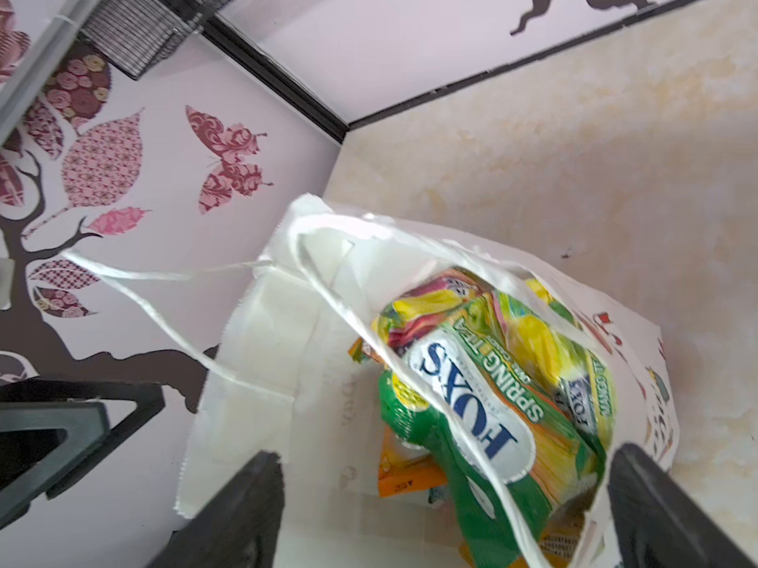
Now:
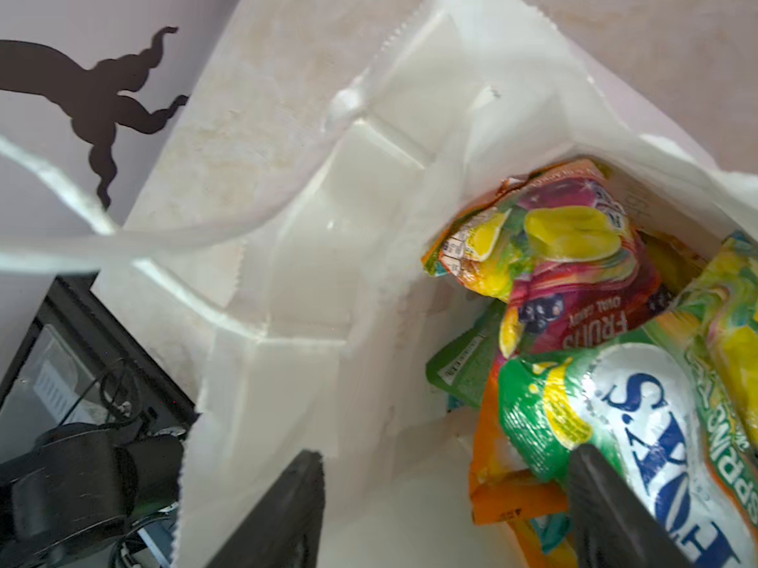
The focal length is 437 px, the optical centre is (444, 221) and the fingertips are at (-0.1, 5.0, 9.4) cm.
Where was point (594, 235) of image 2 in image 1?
[441, 301]
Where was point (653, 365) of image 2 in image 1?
[436, 337]
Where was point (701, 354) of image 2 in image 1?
[481, 330]
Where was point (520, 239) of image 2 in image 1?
[390, 314]
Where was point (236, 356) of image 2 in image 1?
[217, 383]
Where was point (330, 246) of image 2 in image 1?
[275, 340]
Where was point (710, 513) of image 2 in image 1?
[499, 420]
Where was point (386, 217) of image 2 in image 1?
[312, 324]
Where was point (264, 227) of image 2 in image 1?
[230, 318]
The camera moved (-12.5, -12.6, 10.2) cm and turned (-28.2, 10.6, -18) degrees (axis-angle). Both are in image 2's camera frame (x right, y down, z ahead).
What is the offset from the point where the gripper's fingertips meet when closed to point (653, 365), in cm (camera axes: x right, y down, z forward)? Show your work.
Match in image 1: (436, 337)
Lens distortion: small
Without the rotation = (436, 337) rotated by (28.2, -10.6, 18) degrees = (352, 99)
Parallax in x = 352 - 653 = -301 px
Pixels from centre = 352 - 444 = -92 px
Depth = (focal length * move right - pixels from centre * move ahead) / parallax = (437 * (-12.5) - (-92) * 10.2) / (-301) = (-5462.5 - (-938.4)) / (-301) = -4524.1 / (-301) = 15.0 cm
Right of the camera ≈ 7.2 cm
Down from the camera ≈ 4.7 cm
Offset = (right, down, depth) - fingertips = (7.2, 4.7, 15.0) - (-0.1, 5.0, 9.4) = (7.3, -0.3, 5.6) cm
Between the fingers? no
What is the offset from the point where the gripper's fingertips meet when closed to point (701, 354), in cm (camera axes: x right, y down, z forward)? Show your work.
Match in image 1: (481, 330)
Lens distortion: small
Without the rotation = (481, 330) rotated by (28.2, -10.6, 18) degrees = (398, 107)
Parallax in x = 398 - 701 = -303 px
Pixels from centre = 398 - 444 = -46 px
Depth = (focal length * move right - pixels from centre * move ahead) / parallax = (437 * (-12.5) - (-46) * 10.2) / (-303) = (-5462.5 - (-469.2)) / (-303) = -4993.3 / (-303) = 16.5 cm
Right of the camera ≈ 9.8 cm
Down from the camera ≈ 4.7 cm
Offset = (right, down, depth) - fingertips = (9.8, 4.7, 16.5) - (-0.1, 5.0, 9.4) = (9.9, -0.3, 7.1) cm
Between the fingers? no
